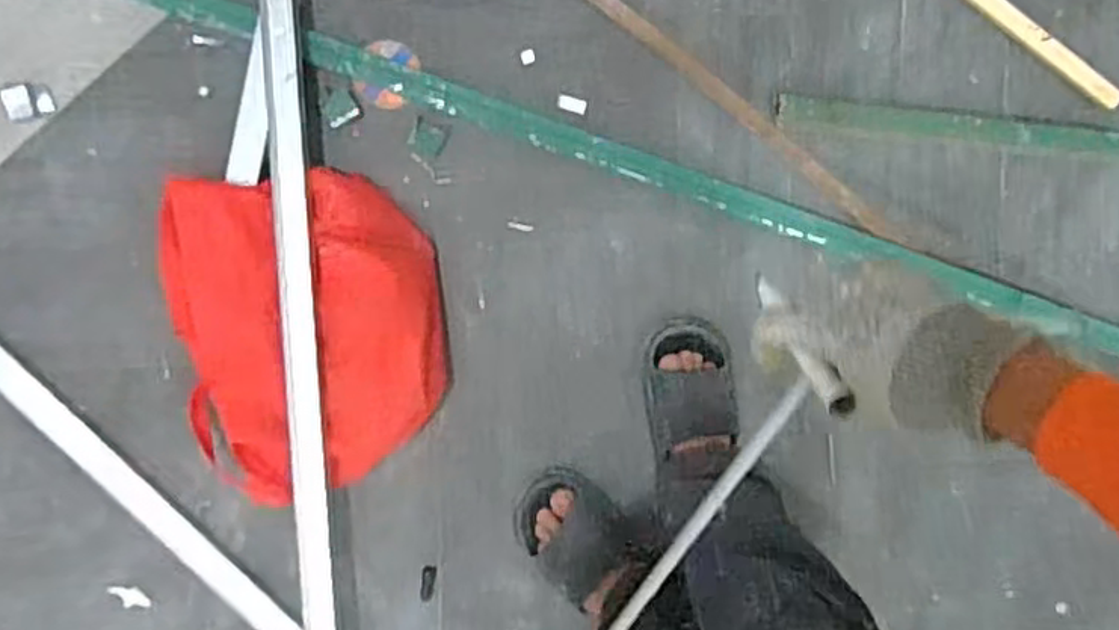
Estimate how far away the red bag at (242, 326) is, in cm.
107.9
